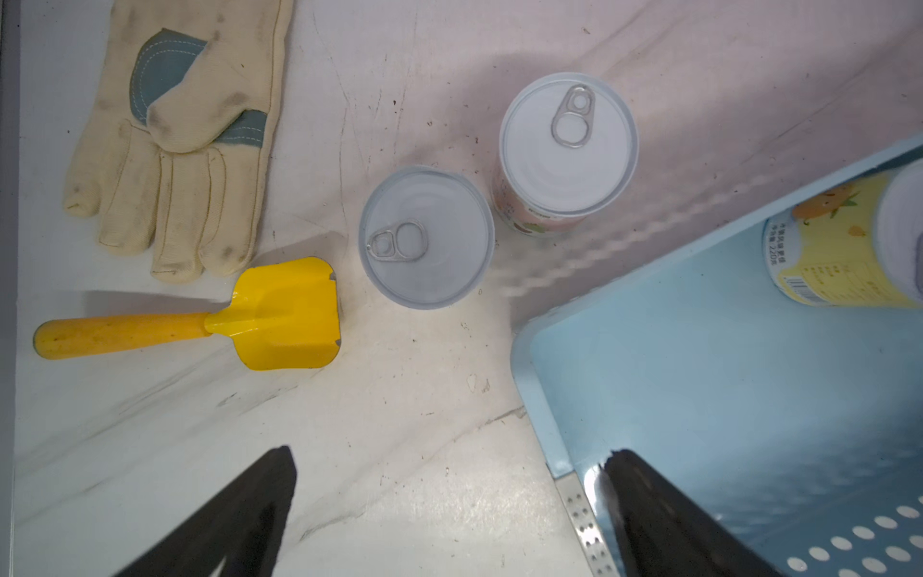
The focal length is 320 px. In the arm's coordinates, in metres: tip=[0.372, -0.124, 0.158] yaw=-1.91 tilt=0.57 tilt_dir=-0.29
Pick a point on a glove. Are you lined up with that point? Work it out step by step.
Glove: at (171, 155)
Going straight down, the gripper lands at: (460, 380)
Error right in the image ≈ -0.206 m
Error up in the image ≈ 0.152 m
Image right, in the arm's axes = (cos(yaw), sin(yaw)) = (cos(-1.91), sin(-1.91)) = (-0.333, -0.943)
Image up, in the arm's axes = (-sin(yaw), cos(yaw)) = (0.943, -0.333)
Move = error right * image right + error up * image up = -0.206 * (-0.333, -0.943) + 0.152 * (0.943, -0.333) = (0.212, 0.144) m
New position = tip + move = (0.372, -0.124) + (0.212, 0.144) = (0.584, 0.020) m
Length of the move = sqrt(0.212^2 + 0.144^2) = 0.256 m
Lined up (within 0.02 m)? 0.256 >= 0.02, so no
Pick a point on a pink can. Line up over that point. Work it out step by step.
Pink can: at (568, 133)
Going straight down, the gripper lands at: (460, 380)
Error right in the image ≈ 0.061 m
Error up in the image ≈ 0.136 m
Image right, in the arm's axes = (cos(yaw), sin(yaw)) = (cos(-1.91), sin(-1.91)) = (-0.333, -0.943)
Image up, in the arm's axes = (-sin(yaw), cos(yaw)) = (0.943, -0.333)
Move = error right * image right + error up * image up = 0.061 * (-0.333, -0.943) + 0.136 * (0.943, -0.333) = (0.108, -0.103) m
New position = tip + move = (0.372, -0.124) + (0.108, -0.103) = (0.480, -0.227) m
Length of the move = sqrt(0.108^2 + (-0.103)^2) = 0.149 m
Lined up to begin with (within 0.02 m)? 0.149 >= 0.02, so no
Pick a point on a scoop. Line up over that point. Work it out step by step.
Scoop: at (280, 319)
Going straight down, the gripper lands at: (460, 380)
Error right in the image ≈ -0.128 m
Error up in the image ≈ 0.042 m
Image right, in the arm's axes = (cos(yaw), sin(yaw)) = (cos(-1.91), sin(-1.91)) = (-0.333, -0.943)
Image up, in the arm's axes = (-sin(yaw), cos(yaw)) = (0.943, -0.333)
Move = error right * image right + error up * image up = -0.128 * (-0.333, -0.943) + 0.042 * (0.943, -0.333) = (0.082, 0.107) m
New position = tip + move = (0.372, -0.124) + (0.082, 0.107) = (0.454, -0.017) m
Length of the move = sqrt(0.082^2 + 0.107^2) = 0.135 m
Lined up to begin with (within 0.02 m)? 0.135 >= 0.02, so no
